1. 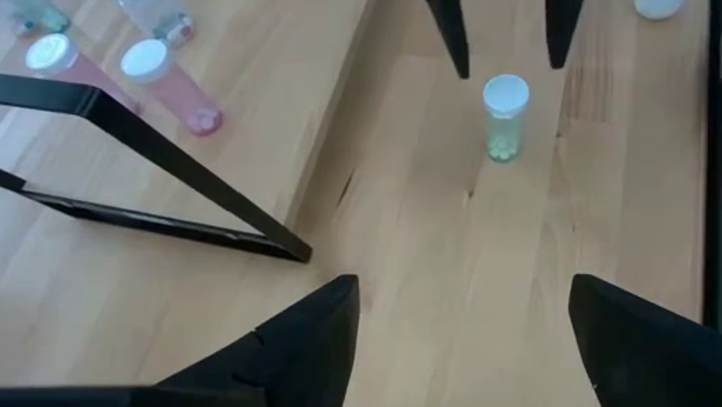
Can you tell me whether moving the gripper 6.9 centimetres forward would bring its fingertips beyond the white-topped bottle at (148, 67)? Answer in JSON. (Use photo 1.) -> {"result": false}
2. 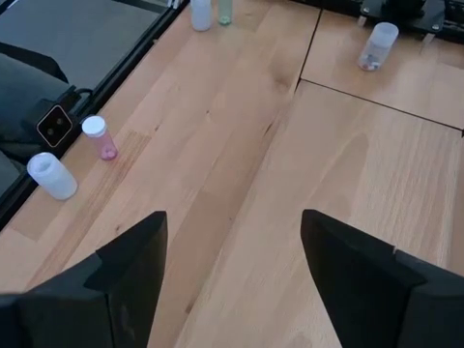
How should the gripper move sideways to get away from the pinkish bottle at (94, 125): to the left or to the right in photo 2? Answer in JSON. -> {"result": "right"}
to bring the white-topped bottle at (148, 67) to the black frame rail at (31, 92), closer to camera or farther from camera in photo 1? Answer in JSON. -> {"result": "closer"}
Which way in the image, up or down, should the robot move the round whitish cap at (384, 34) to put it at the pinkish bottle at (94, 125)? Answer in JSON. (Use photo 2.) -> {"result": "down"}
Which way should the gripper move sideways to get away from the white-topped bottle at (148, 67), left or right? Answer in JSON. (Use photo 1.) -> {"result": "right"}
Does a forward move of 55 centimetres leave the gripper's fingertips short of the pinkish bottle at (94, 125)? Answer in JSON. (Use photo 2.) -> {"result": false}
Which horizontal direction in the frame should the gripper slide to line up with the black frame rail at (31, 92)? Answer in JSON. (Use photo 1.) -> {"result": "left"}
